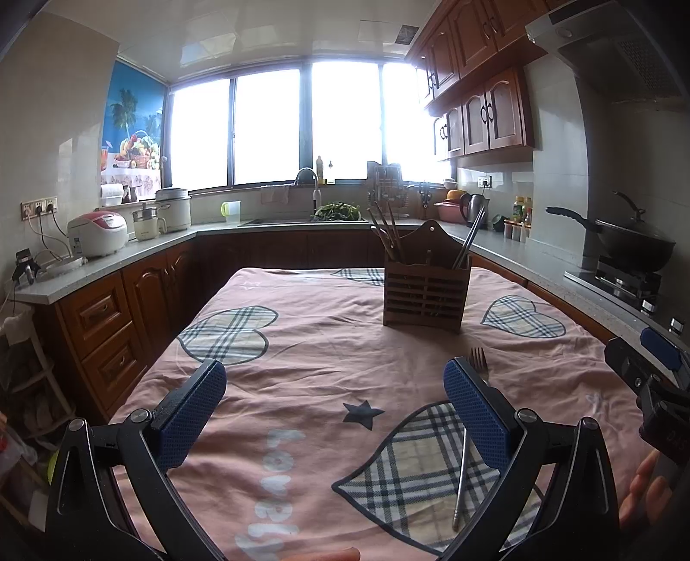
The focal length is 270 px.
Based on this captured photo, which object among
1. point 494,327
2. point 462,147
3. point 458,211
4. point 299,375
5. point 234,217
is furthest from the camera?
point 234,217

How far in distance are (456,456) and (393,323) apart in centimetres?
28.3

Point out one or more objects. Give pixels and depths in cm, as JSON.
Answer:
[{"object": "thin metal handle", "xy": [462, 479], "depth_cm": 16.6}, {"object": "fork", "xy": [478, 358], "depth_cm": 33.4}]

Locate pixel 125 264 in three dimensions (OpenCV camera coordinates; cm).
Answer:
(-85.4, -7.8, 85.8)

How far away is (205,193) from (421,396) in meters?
2.209

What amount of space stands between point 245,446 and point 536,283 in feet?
2.474

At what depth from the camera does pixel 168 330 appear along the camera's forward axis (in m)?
1.188

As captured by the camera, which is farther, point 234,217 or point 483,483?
point 234,217

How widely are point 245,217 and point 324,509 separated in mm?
2074

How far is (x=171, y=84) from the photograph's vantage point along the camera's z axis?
65.33 inches

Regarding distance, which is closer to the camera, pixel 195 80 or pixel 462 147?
pixel 462 147

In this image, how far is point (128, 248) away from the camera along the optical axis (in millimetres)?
1060

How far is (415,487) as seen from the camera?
170 mm

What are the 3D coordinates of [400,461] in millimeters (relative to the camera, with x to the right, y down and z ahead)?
(64, 165, 200)

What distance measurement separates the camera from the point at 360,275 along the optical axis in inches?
28.54

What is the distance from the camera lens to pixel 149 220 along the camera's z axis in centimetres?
127.6

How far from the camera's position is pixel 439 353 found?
0.363 metres

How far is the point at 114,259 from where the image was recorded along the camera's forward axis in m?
0.840
